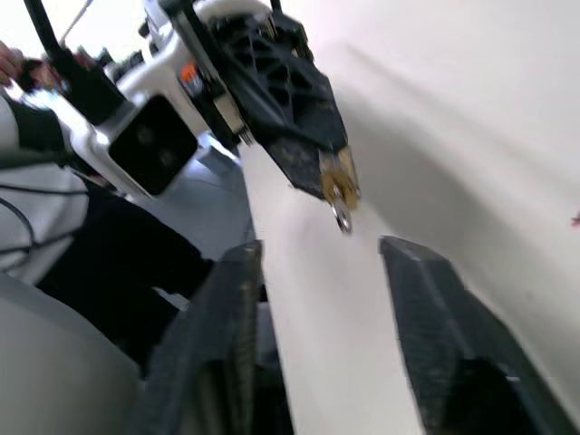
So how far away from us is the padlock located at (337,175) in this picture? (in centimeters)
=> Depth: 10.0 cm.
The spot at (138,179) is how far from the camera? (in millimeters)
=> The depth is 146 mm.
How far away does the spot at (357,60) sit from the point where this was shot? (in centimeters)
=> 29.5 cm, roughly.
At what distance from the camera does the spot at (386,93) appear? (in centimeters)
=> It's 25.3 cm away.
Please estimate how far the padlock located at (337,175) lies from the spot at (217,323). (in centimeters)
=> Roughly 5.5 cm.
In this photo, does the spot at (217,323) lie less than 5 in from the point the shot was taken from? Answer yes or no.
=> yes
